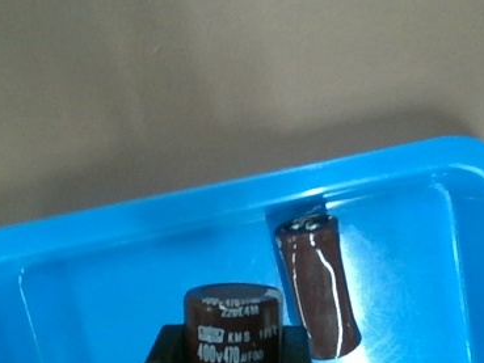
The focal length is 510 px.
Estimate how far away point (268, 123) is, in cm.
24.0
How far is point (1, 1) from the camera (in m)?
0.225
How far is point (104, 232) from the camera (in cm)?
21.2
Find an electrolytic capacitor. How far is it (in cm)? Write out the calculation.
Location: (307, 240)
Edge pixels: (304, 216), (332, 358)
Size in pixels = √((332 - 304)² + (358 - 216)²) = 145 px
Physical size ≈ 6.5 cm
Depth = focal length × physical size / size in pixels = 510 × 6.5 / 145 = 22.9 cm
